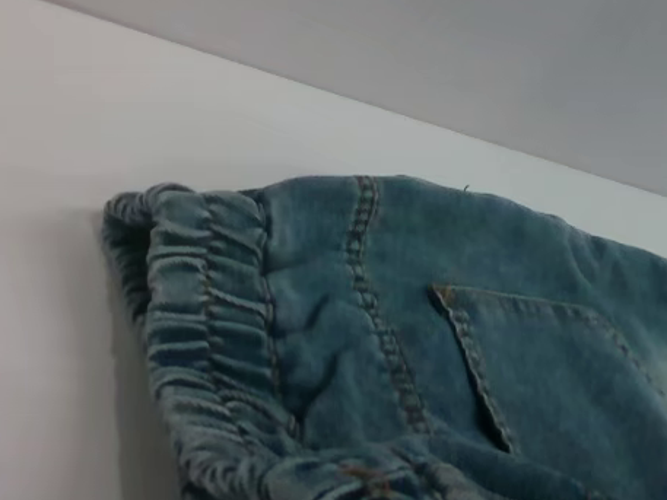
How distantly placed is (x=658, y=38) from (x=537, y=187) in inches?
4.03

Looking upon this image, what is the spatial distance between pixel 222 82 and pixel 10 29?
3.62 inches

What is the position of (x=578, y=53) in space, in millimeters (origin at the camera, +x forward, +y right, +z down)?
(462, 129, -104)

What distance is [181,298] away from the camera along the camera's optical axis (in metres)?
0.273

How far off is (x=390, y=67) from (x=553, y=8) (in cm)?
8.5

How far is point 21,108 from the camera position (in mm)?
322

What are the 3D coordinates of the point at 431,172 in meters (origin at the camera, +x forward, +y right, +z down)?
(0.451, 0.050, -0.040)

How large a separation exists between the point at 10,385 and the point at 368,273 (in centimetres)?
13.8

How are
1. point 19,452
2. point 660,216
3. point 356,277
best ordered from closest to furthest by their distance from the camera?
1. point 19,452
2. point 356,277
3. point 660,216

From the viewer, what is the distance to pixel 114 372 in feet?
0.892

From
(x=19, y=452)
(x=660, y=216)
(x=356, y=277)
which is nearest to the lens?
(x=19, y=452)

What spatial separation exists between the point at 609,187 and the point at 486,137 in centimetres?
10.4

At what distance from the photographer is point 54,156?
31.6cm

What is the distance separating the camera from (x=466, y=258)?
38.6cm

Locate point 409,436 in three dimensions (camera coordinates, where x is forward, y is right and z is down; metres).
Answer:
(0.279, 0.024, 0.058)

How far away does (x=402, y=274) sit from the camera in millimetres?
353

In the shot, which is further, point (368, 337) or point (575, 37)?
point (575, 37)

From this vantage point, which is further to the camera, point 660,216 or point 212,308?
point 660,216

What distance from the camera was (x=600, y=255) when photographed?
462 millimetres

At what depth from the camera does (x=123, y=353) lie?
27.8 centimetres

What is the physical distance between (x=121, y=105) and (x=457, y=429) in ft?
0.588

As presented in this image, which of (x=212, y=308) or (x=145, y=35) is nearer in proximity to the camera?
(x=212, y=308)

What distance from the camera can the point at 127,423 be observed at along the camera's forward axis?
10.32 inches
